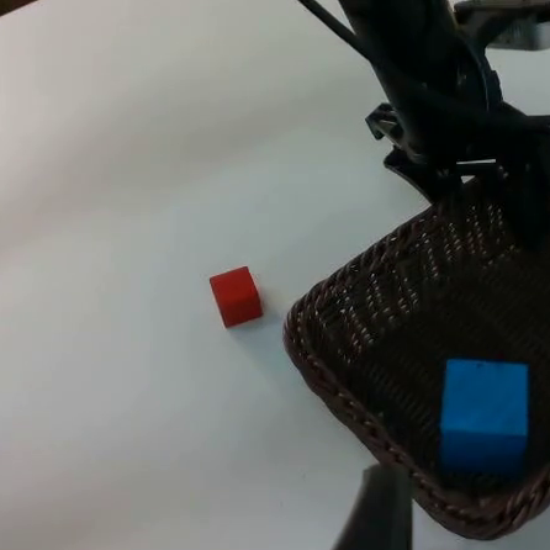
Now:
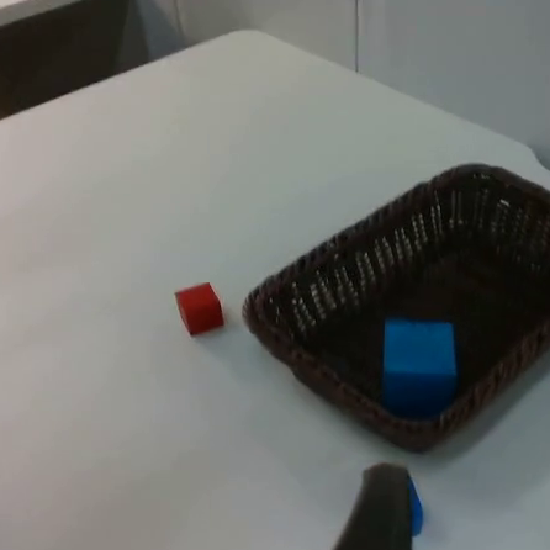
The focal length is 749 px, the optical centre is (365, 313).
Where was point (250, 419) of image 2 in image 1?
[287, 445]
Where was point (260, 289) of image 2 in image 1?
[305, 302]
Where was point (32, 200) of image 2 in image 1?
[52, 125]
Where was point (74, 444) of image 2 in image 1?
[93, 461]
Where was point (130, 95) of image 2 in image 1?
out of view
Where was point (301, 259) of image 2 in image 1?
[355, 261]
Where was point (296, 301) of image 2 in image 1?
[346, 310]
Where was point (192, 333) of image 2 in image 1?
[228, 325]
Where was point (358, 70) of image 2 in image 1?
out of view
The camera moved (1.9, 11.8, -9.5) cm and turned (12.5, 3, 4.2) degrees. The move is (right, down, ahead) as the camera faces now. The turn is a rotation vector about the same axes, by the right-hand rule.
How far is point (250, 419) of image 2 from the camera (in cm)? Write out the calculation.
Same point in image 1: (287, 445)
Lens distortion: small
Without the rotation = (287, 445) rotated by (-12.5, -3, -4.2) degrees = (257, 632)
Shift in y = 632 - 419 = 213 px
Pixels from centre = 632 - 313 = 319 px
Depth = (focal length × move down - pixels from centre × move ahead) / shift = (749 × 11.8 - 319 × (-9.5)) / 213 = (8838.2 - (-3030.5)) / 213 = 11868.7 / 213 = 55.7 cm
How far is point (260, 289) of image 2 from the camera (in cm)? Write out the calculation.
Same point in image 1: (305, 302)
Lens distortion: small
Without the rotation = (305, 302) rotated by (-12.5, -3, -4.2) degrees = (269, 474)
Shift in y = 474 - 289 = 185 px
Pixels from centre = 474 - 313 = 161 px
Depth = (focal length × move down - pixels from centre × move ahead) / shift = (749 × 11.8 - 161 × (-9.5)) / 185 = (8838.2 - (-1529.5)) / 185 = 10367.7 / 185 = 56.0 cm
